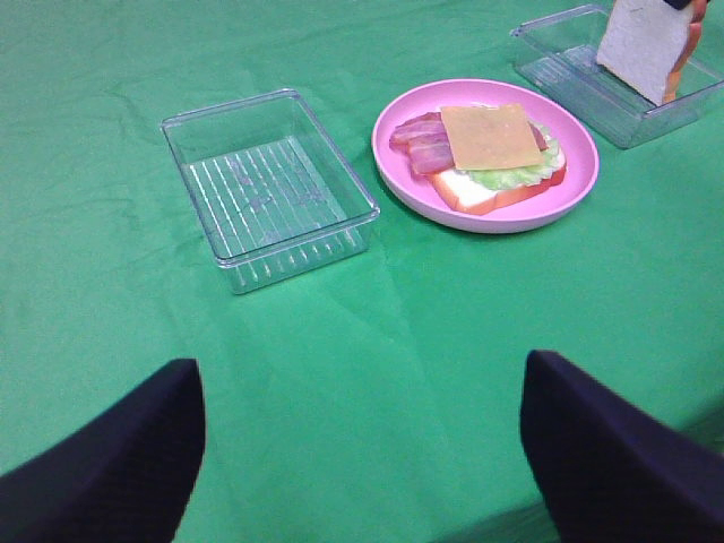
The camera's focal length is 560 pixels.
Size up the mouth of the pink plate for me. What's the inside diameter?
~7.9 inches.
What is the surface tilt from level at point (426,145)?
~14 degrees.
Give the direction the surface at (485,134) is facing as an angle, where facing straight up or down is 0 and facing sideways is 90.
~3 degrees.
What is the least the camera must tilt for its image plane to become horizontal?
~39 degrees.
